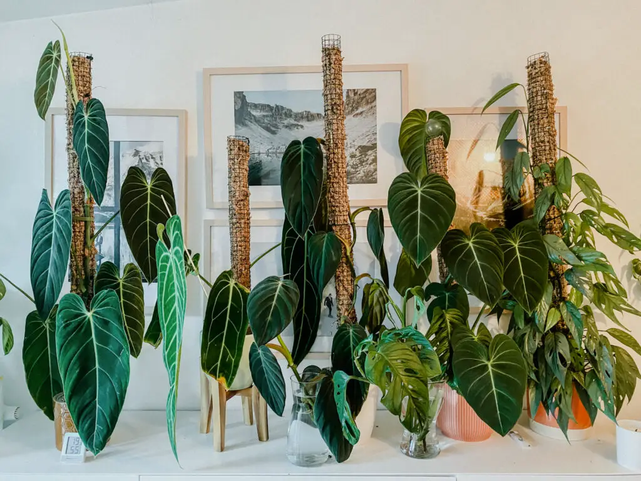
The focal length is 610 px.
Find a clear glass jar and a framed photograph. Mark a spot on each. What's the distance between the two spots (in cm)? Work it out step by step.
Clear glass jar: at (304, 428), depth ~ 137.3 cm
Framed photograph: at (302, 118), depth ~ 168.2 cm
Gap in the image plane ~ 76.1 cm
Depth gap = 168.2 - 137.3 = 30.9 cm
Straight-line distance = sqrt(gap in the image plane**2 + depth gap**2) = sqrt(76.1**2 + 30.9**2) = 82.1 cm
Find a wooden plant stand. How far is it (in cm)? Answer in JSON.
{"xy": [220, 409], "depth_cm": 140.3}
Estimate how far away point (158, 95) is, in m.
1.697
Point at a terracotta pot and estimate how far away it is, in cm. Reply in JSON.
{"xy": [553, 426], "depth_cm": 148.3}
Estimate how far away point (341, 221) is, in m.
1.443
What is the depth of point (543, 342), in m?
1.466
